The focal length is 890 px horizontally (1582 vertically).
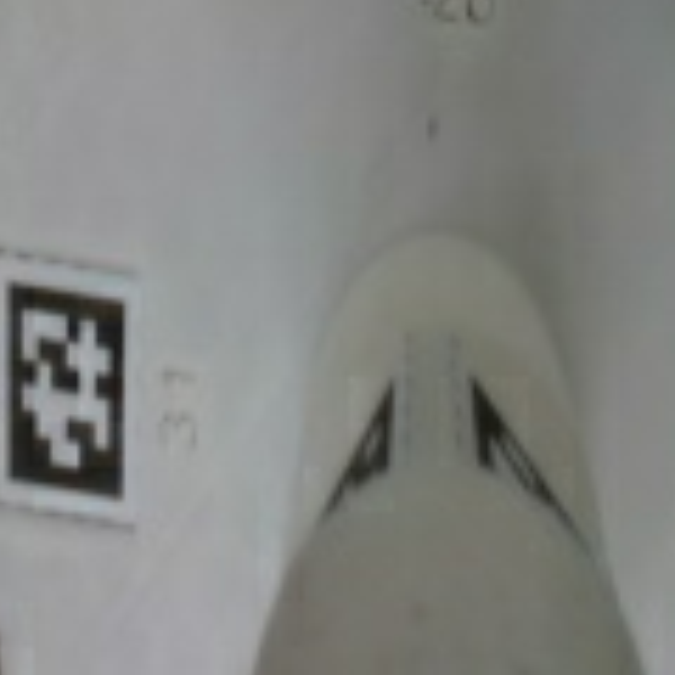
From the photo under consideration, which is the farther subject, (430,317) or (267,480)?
(267,480)

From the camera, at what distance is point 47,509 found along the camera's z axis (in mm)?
154

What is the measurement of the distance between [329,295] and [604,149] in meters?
0.044

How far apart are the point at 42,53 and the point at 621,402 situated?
9.7 cm

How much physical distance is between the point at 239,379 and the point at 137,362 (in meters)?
0.017

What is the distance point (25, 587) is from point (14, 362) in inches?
0.92

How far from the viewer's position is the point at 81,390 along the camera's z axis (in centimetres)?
14.9

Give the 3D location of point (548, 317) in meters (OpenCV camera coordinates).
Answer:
(0.033, -0.002, 0.139)

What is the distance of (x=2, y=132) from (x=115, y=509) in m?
0.040

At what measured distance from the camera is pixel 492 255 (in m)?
0.138

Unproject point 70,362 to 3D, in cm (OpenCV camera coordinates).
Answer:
(-4.5, 0.2, 14.9)

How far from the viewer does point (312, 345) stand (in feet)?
0.472

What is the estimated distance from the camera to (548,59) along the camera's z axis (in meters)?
0.133

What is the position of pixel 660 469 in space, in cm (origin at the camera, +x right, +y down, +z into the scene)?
(5.0, 1.1, 14.2)

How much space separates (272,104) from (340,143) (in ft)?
0.037

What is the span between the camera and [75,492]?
153mm

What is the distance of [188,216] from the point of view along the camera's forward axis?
14.2 centimetres

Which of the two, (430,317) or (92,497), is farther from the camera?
(92,497)

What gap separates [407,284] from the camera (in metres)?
0.133

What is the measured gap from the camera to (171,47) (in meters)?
0.138
